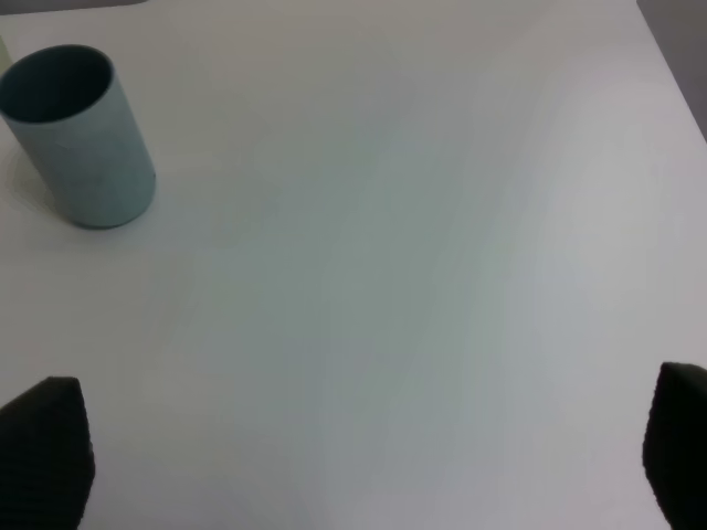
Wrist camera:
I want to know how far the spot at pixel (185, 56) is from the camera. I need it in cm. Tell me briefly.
Looks like 54.7 cm.
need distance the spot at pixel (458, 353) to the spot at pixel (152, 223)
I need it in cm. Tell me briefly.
Estimated: 21.8 cm.
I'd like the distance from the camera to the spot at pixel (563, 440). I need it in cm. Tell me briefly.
Roughly 34.5 cm from the viewpoint.
